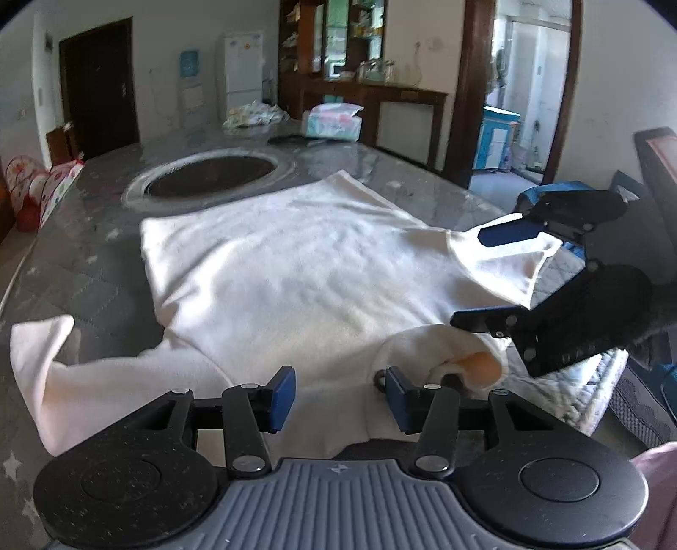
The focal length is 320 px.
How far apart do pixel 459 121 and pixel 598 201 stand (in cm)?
216.2

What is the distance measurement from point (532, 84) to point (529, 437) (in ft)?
13.691

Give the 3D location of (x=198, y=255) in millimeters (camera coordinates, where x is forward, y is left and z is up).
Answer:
(270, 132, 39)

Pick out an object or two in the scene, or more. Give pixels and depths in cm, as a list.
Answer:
- grey table (93, 254): 28.5 cm
- white shirt (304, 270): 26.2 cm
- short sleeve (503, 262): 28.6 cm

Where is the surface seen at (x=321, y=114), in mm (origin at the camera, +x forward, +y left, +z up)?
(594, 42, 395)

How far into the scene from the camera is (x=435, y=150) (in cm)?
211.6

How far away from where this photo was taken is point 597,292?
0.128 meters

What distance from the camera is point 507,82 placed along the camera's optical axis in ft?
8.720

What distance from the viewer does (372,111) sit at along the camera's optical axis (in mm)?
2445

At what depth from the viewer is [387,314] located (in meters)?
0.227

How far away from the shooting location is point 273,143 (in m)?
0.635

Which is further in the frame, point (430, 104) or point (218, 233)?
point (430, 104)

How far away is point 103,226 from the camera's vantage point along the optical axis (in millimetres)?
339

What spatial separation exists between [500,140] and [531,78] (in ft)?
3.903

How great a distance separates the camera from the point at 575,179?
1.298m

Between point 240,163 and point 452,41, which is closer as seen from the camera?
point 240,163

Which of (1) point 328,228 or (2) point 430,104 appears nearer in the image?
(1) point 328,228

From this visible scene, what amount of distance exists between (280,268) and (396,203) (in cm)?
20.5
